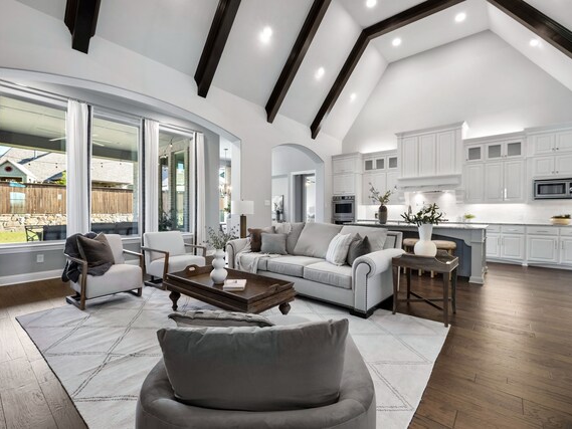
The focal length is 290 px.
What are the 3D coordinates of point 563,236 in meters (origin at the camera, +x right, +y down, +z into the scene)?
(5.18, 0.41, 5.31)

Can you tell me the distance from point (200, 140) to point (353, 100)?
431 centimetres

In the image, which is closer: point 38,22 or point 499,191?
point 38,22

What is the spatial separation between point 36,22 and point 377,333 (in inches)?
200

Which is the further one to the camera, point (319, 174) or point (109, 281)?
point (319, 174)

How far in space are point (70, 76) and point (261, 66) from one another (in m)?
3.09

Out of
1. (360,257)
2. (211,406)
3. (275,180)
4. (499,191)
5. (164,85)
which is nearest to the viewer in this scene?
(211,406)

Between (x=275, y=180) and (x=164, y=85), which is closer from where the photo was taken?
(x=164, y=85)

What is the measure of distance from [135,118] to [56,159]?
5.12 feet

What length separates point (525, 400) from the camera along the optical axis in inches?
70.7

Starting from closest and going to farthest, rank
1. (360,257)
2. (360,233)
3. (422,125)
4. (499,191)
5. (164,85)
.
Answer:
(360,257)
(360,233)
(164,85)
(499,191)
(422,125)

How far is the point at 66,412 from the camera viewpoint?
1703 mm

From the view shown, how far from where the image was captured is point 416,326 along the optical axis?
2.90 metres

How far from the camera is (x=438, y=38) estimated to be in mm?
6854

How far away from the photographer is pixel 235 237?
5.51 m

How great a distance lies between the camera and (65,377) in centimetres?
203

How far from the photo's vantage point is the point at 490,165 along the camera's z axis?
616 centimetres

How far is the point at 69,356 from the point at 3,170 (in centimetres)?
376

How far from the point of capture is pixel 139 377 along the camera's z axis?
80.0 inches

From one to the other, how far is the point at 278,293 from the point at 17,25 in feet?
13.5

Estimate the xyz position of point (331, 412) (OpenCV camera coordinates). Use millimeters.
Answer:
(125, 547, 790)

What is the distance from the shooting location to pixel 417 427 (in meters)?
1.59

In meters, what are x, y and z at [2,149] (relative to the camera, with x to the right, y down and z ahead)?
(-4.30, -0.99, 4.37)
